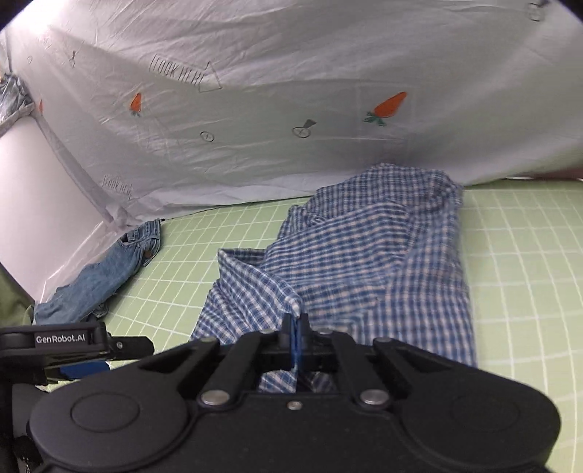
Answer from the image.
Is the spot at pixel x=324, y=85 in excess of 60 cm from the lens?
no
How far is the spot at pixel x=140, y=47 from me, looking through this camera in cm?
30.4 cm
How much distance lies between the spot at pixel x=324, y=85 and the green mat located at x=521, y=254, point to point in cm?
33.9 cm
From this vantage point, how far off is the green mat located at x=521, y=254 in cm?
25.6 cm
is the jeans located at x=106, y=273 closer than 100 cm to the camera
yes
